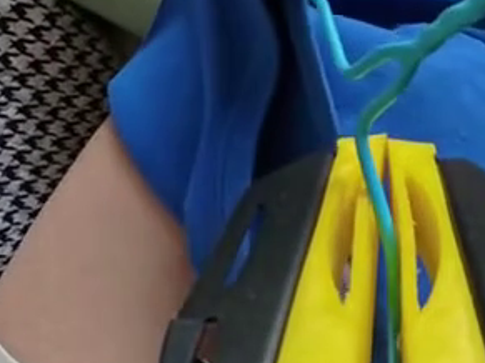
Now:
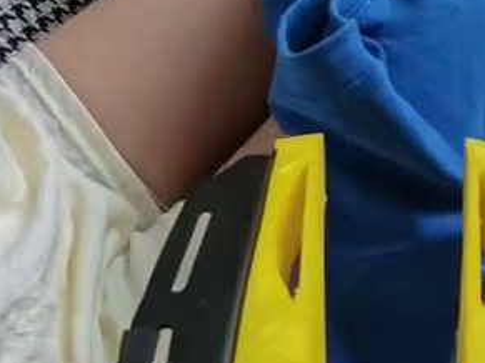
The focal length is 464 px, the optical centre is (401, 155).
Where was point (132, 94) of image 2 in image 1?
[107, 348]
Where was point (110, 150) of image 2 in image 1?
out of view
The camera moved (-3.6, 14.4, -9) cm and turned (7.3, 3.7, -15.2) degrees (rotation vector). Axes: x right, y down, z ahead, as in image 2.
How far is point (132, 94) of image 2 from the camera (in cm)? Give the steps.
Match in image 1: (107, 348)
Lens distortion: too large to triangulate
Estimated depth ≈ 31.3 cm
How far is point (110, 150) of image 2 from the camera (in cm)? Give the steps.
Match in image 1: out of view, so can't triangulate
Estimated depth ≈ 28.5 cm
